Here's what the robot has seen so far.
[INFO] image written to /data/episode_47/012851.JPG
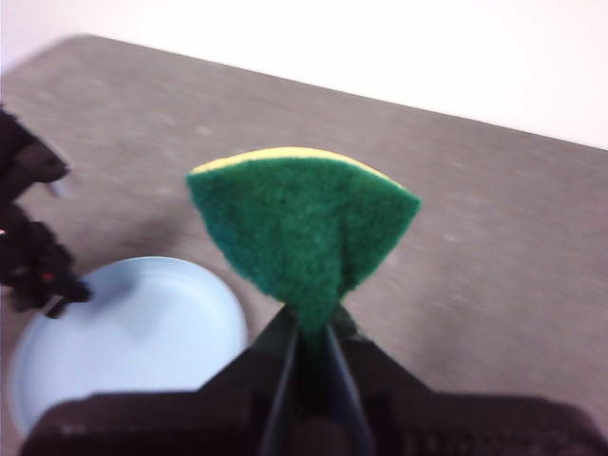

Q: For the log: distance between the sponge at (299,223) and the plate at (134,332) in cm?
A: Roughly 38.7 centimetres.
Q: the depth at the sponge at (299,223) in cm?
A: Estimated at 11.2 centimetres.
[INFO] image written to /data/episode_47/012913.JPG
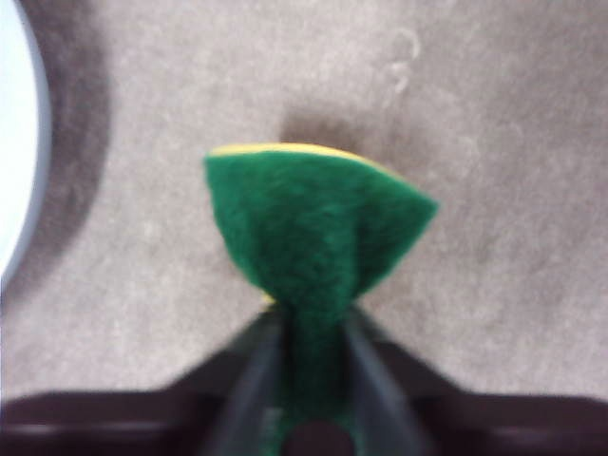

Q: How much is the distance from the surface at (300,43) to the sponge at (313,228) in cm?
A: The distance is about 8.2 centimetres.
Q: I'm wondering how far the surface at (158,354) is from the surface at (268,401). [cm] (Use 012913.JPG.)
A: Roughly 11.8 centimetres.
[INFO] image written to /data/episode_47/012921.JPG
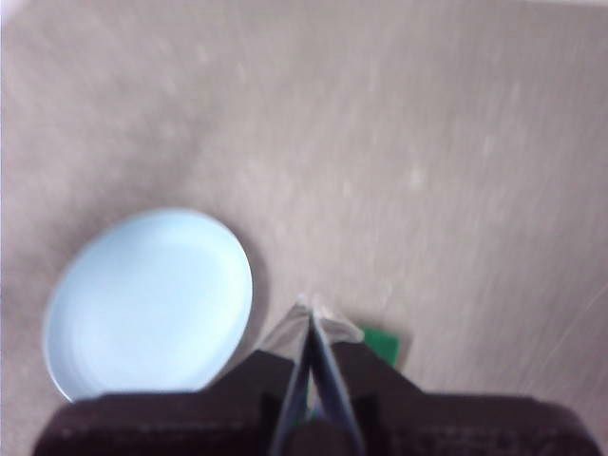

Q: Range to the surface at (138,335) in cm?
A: 40.6 centimetres, roughly.
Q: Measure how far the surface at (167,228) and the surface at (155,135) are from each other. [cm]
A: About 16.6 centimetres.
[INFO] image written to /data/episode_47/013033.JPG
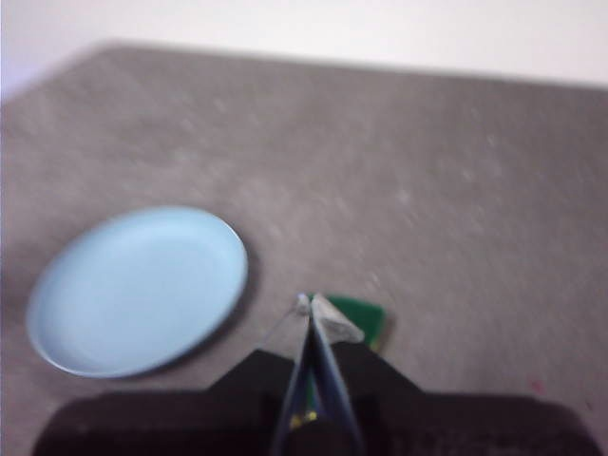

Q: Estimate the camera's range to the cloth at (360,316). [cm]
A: Estimated at 36.1 centimetres.
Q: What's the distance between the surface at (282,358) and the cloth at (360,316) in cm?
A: Estimated: 27.8 centimetres.
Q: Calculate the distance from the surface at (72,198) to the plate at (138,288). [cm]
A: The distance is about 21.1 centimetres.
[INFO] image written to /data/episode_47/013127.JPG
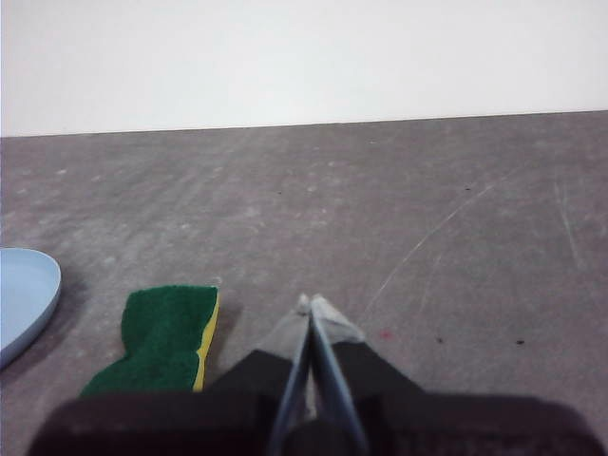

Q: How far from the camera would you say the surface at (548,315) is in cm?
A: 31.5 centimetres or so.
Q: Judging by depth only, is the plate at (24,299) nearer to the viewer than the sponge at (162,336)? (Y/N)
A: N
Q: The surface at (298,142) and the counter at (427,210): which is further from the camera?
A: The surface at (298,142) is more distant.
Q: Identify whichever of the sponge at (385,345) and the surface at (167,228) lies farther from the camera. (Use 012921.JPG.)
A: The surface at (167,228), it's more distant.
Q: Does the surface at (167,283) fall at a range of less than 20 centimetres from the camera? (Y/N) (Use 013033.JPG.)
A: N
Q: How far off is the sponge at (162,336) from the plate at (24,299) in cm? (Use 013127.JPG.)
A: 17.9 centimetres or so.
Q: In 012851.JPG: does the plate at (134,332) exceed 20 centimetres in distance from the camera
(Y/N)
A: Y
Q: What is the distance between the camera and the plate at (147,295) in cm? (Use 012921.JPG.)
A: Roughly 42.7 centimetres.
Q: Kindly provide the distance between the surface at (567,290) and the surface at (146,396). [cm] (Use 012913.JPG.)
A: About 15.3 centimetres apart.
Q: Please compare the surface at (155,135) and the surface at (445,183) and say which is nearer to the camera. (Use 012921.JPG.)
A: Closer: the surface at (445,183)
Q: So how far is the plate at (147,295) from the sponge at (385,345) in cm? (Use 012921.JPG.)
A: Around 23.8 centimetres, point to point.
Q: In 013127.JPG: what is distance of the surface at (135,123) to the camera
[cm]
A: 84.3 centimetres.
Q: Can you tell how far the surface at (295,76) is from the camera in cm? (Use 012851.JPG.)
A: Looks like 79.3 centimetres.
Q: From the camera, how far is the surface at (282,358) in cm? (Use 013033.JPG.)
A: It's roughly 9.1 centimetres from the lens.
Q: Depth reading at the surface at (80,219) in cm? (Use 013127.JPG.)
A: Approximately 52.4 centimetres.
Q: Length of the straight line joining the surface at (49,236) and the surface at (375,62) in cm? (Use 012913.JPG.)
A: They're about 14.5 centimetres apart.
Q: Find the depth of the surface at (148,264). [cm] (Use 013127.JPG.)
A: 42.3 centimetres from the camera.
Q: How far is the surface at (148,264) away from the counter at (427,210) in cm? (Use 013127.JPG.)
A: roughly 29.5 centimetres
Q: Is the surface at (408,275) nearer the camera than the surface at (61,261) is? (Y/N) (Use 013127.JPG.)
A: Y
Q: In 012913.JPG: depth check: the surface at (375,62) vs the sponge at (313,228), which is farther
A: The surface at (375,62) is the farther one.
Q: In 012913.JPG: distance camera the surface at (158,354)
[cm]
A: About 17.1 centimetres.
